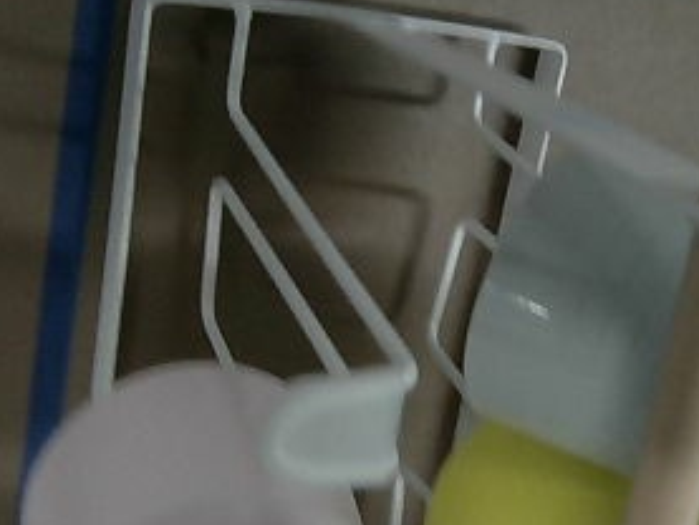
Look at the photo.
1. Which is nearer to the camera, would you say: point (379, 188) or the wooden dowel at (669, 490)?
wooden dowel at (669, 490)
2. Point (79, 432) vs point (117, 213): is the first one farther from the camera?
no
3. Compare point (644, 501) with point (41, 278): which one is closer to the camera?
point (644, 501)
